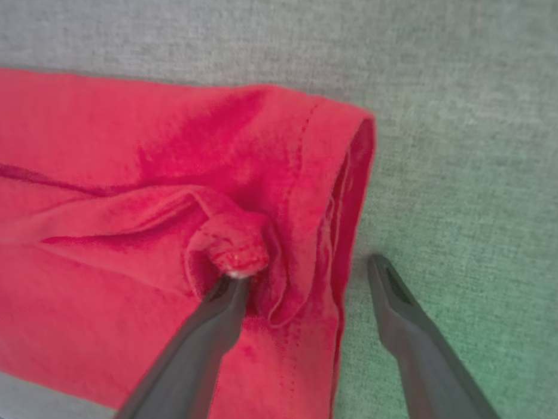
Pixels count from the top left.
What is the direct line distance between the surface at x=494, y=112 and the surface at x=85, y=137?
0.128 m
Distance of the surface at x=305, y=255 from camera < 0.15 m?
yes
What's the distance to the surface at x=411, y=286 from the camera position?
0.087 m
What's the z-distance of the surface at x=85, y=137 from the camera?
0.106 m
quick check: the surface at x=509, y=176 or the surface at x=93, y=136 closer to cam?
the surface at x=509, y=176
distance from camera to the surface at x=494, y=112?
0.072 m
